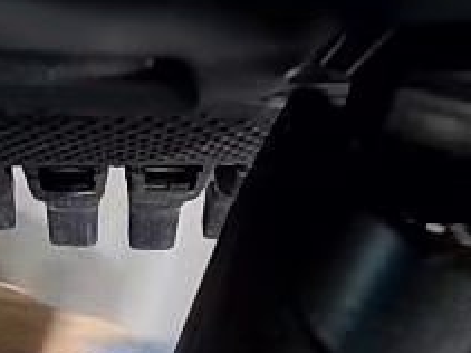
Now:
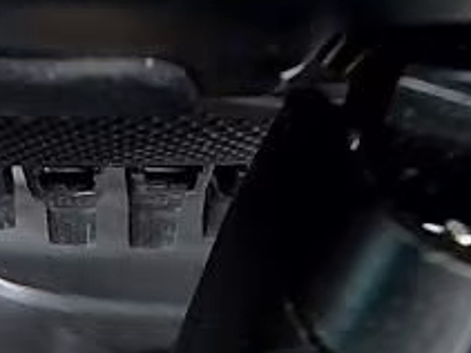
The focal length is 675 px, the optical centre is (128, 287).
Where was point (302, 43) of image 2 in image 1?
on the gripper
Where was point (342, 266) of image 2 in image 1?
on the gripper
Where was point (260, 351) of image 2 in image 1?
on the gripper
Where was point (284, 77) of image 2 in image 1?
on the gripper
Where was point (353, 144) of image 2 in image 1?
on the gripper
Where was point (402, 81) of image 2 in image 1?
on the gripper
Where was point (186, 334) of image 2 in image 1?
on the gripper
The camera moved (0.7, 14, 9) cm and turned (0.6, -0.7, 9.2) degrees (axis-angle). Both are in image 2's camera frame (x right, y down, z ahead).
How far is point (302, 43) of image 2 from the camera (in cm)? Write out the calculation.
In image 1: it moves with the camera, so can't triangulate
Depth by eye ≈ 5.7 cm
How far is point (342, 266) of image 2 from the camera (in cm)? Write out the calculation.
In image 1: it moves with the camera, so can't triangulate
Depth by eye ≈ 6.0 cm
